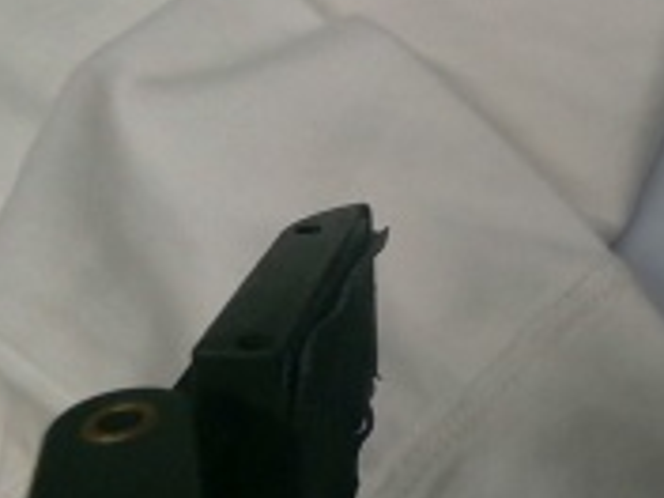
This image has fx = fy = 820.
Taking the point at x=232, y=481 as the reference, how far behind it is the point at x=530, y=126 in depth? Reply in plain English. Measured from the camera, the point at x=530, y=126 sits behind the point at x=232, y=481 by 3.7 inches.
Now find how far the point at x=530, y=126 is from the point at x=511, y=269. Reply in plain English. Measured in 3D, the distance from the point at x=511, y=269 to the point at x=530, y=126 is 1.9 inches.
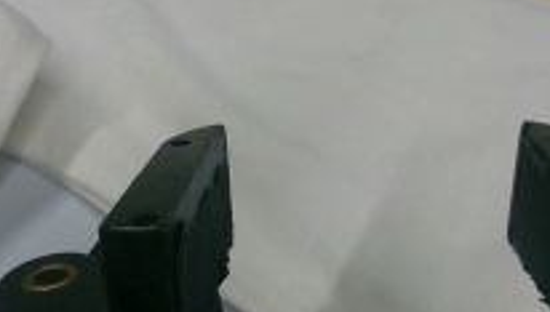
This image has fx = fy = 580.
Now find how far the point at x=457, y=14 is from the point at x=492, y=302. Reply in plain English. Measured in 3D, the distance from the point at x=492, y=302 to the point at x=457, y=14 is 4.1 inches.
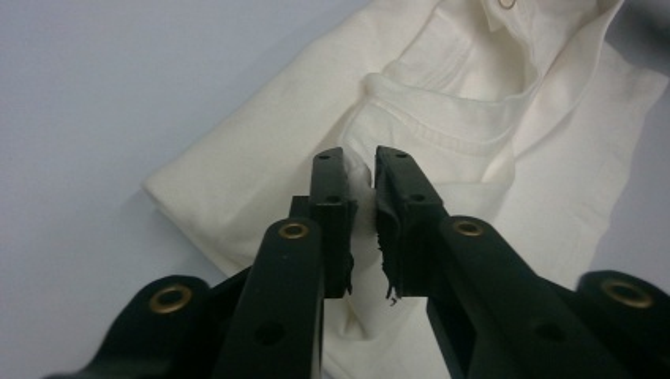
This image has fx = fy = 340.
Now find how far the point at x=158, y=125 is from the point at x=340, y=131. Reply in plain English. Measured in 3D, the distance from the point at x=340, y=131 to the point at x=158, y=125 is 3.1 inches.
